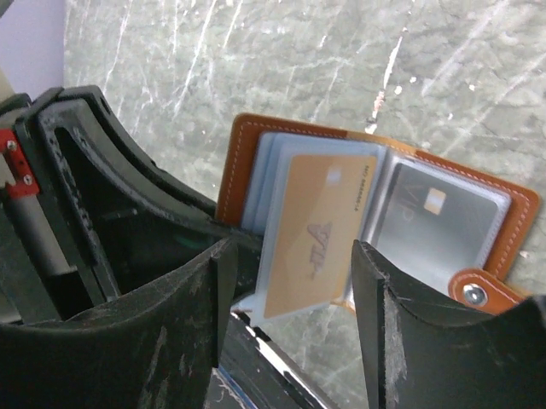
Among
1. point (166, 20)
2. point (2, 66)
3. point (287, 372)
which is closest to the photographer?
point (287, 372)

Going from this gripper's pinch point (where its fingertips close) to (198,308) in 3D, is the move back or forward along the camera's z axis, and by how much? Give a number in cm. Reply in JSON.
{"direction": "back", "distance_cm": 5.1}

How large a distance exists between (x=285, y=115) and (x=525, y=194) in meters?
0.146

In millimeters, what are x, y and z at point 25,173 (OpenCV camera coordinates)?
(-71, -9, 113)

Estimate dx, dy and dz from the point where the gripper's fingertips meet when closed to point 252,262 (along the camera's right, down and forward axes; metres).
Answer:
(-0.018, 0.009, 0.024)

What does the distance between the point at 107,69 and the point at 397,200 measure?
0.380 m

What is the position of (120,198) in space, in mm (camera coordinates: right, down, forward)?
(-53, -2, 135)

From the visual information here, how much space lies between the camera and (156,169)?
169 mm

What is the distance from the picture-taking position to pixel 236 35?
26.5cm

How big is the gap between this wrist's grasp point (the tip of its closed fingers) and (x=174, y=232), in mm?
48

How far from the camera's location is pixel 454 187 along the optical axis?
0.544 feet

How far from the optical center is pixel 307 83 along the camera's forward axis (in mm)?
223

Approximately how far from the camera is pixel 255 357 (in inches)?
11.51

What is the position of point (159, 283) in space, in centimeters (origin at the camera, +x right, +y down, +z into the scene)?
(-3.0, 2.1, 10.2)

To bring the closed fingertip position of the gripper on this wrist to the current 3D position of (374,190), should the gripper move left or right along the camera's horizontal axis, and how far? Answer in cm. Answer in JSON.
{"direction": "right", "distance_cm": 4.7}

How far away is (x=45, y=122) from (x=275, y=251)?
101mm

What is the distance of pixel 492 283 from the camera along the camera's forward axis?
0.150 m

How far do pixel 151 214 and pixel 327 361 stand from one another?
0.161 metres

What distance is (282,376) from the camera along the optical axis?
0.271m

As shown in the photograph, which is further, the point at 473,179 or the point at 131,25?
the point at 131,25

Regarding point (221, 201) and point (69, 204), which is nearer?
point (69, 204)

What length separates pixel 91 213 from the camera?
0.429 ft

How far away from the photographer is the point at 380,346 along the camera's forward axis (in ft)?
0.282

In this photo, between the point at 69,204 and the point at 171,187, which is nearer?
the point at 69,204

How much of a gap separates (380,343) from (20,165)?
0.359 feet

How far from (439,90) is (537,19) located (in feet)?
0.148

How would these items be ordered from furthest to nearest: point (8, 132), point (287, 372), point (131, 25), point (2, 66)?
point (2, 66) > point (131, 25) > point (287, 372) > point (8, 132)
